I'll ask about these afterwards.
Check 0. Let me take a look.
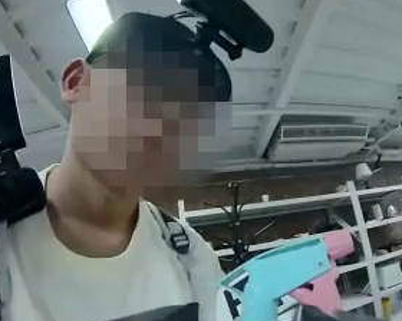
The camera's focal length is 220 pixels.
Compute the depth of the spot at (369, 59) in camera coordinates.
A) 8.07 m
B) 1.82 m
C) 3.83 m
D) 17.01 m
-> B)
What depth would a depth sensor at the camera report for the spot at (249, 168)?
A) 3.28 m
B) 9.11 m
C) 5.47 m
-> A)
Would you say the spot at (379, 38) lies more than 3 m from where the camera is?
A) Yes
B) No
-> B)
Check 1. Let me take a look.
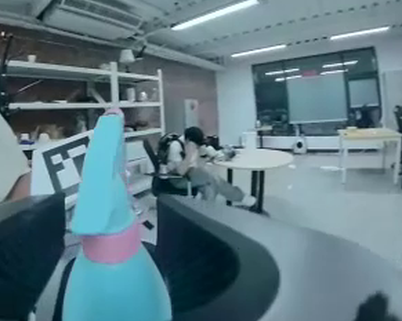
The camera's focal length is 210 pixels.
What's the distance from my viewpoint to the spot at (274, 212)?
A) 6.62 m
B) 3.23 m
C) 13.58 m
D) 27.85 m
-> B)
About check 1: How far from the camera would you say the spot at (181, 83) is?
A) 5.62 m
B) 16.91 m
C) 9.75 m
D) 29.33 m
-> A)
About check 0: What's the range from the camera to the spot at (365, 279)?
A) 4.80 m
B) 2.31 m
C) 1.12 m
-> B)
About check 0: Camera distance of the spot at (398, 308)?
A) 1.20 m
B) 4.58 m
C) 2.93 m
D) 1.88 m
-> D)
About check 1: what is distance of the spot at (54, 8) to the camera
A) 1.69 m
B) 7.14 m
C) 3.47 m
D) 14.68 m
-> A)
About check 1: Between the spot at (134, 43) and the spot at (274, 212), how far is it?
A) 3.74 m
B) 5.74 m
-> A)
